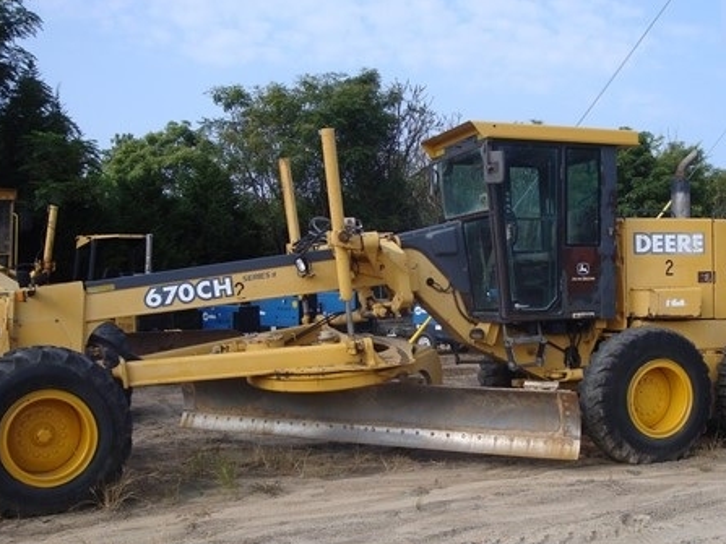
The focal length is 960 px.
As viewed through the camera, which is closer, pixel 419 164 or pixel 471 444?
pixel 471 444

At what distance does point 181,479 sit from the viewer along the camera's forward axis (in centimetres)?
678

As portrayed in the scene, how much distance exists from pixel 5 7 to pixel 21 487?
50.0 ft

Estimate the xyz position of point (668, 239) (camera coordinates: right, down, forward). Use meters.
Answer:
(2.58, -0.28, 8.00)

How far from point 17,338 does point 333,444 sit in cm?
287

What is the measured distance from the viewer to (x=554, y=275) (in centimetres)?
760

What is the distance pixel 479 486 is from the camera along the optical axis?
6.44m

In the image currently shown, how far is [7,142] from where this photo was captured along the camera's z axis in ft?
61.6

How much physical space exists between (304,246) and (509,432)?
6.86 feet

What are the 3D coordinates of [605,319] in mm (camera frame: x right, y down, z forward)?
(1988, 386, 7789)

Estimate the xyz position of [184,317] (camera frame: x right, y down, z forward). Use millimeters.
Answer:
(-2949, 754, 15968)

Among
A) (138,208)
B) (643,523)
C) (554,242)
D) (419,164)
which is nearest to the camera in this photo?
(643,523)

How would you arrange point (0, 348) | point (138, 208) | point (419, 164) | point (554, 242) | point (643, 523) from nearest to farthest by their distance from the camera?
point (643, 523), point (0, 348), point (554, 242), point (138, 208), point (419, 164)

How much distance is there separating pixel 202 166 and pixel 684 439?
16815 mm

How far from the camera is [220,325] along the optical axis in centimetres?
1745

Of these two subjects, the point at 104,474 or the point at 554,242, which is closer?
the point at 104,474

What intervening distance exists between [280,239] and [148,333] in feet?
41.4

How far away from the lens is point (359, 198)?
23.8m

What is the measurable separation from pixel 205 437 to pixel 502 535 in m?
4.04

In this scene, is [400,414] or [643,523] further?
[400,414]

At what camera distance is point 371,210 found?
23.7 meters

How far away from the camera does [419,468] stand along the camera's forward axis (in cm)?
718

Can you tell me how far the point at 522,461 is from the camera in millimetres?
7246
